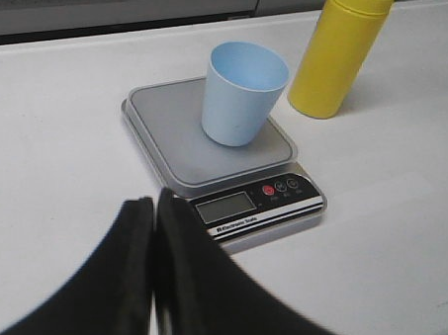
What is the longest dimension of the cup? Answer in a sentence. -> Physically, the cup is about 10.0 cm in length.
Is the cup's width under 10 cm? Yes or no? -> Yes
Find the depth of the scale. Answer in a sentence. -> As far as I can tell, the scale is 45.7 cm from the camera.
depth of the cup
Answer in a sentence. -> The cup appears at a camera distance of 48.0 cm.
